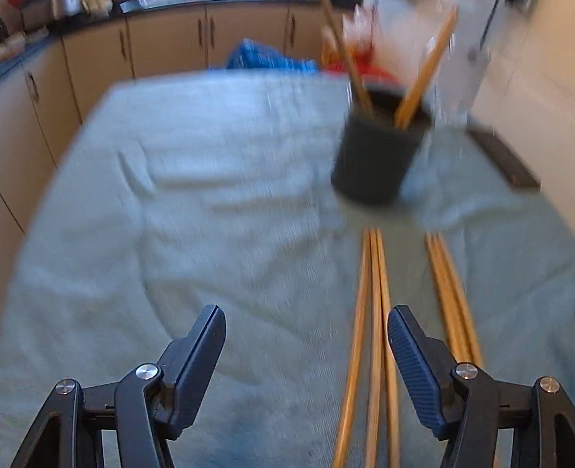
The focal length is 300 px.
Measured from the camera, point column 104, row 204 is 26.4cm away.
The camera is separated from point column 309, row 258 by 24.7cm.
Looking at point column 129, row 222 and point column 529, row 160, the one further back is point column 529, row 160.
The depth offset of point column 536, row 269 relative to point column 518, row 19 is -14.3cm.
